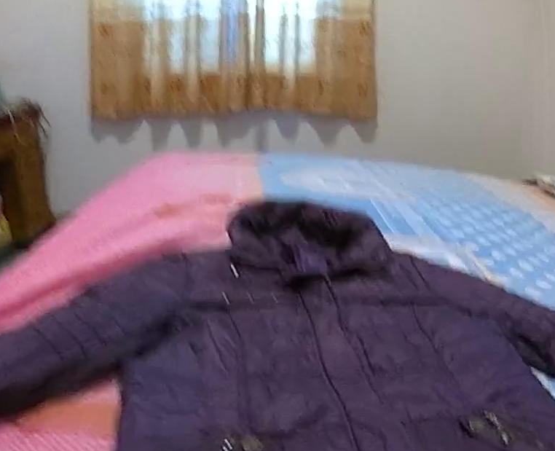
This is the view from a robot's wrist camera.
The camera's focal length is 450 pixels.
Estimate how far from the lens the point at column 52, row 348 is. Answer in m. -> In camera coordinates, the point at column 52, row 348 has a depth of 0.37 metres.
Estimate how far from the lens the point at column 269, row 28 is. Answer in m. -> In camera coordinates, the point at column 269, row 28 has a depth of 2.16 metres.
Estimate how far from the lens the point at column 526, row 65 is. Answer in m. -> In camera coordinates, the point at column 526, row 65 has a depth of 2.23 metres.
Estimate how far from the lens the point at column 485, row 433 is. Answer in m. -> In camera coordinates, the point at column 485, row 433 has a depth of 0.32 metres.
Estimate how far from the lens the point at column 342, row 4 is. Answer in m. -> In camera coordinates, the point at column 342, row 4 has a depth of 2.14 metres.
Estimate how far from the lens the point at column 193, row 195 is. Answer in m. -> In camera coordinates, the point at column 193, row 195 has a depth of 1.01 metres.
Estimate depth: the point at column 346, row 6. Answer in m. -> The point at column 346, row 6 lies at roughly 2.14 metres from the camera.
